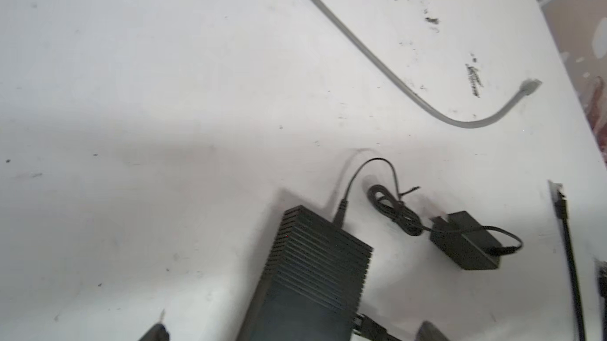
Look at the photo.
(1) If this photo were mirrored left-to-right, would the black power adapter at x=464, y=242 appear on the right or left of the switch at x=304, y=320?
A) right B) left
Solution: B
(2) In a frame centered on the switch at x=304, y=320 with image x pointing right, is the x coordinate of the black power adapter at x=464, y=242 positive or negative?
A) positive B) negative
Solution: A
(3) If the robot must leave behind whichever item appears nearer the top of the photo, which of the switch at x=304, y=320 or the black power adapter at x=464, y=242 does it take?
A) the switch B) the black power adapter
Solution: A
